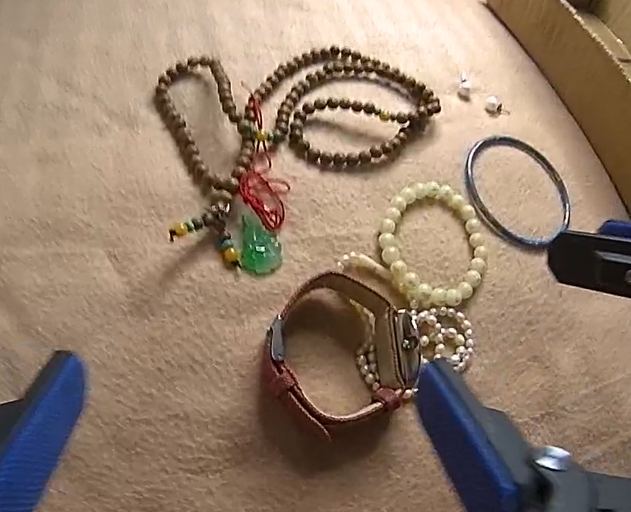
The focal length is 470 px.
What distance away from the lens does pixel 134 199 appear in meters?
0.198

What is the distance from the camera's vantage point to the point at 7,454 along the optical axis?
0.211 feet

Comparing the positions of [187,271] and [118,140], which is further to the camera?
[118,140]

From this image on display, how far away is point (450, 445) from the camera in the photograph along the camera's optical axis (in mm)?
94

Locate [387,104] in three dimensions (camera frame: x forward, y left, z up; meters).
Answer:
(0.252, -0.042, 0.084)

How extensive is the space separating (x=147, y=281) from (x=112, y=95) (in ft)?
0.357

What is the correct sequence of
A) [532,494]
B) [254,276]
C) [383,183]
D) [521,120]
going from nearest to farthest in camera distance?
[532,494] < [254,276] < [383,183] < [521,120]

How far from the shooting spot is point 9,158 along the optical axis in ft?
0.631

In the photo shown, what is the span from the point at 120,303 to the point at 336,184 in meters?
0.112

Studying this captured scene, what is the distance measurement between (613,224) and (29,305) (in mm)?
255

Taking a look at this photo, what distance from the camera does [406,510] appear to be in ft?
0.544

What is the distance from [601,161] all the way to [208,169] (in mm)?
256

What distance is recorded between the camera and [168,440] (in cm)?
16.0

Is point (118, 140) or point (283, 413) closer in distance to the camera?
point (283, 413)

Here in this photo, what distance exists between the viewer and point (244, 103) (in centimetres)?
23.2

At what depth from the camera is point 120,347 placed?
170mm

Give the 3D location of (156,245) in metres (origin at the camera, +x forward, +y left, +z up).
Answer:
(0.191, 0.067, 0.004)

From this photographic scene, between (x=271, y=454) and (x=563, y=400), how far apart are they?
0.463ft

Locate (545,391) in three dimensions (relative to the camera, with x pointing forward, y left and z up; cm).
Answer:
(19.9, -11.2, -6.4)

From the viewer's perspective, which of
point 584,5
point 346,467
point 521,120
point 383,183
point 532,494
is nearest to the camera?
point 532,494

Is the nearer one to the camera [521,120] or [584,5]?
[521,120]

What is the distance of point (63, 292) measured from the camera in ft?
0.568

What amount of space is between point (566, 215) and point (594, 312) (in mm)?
57
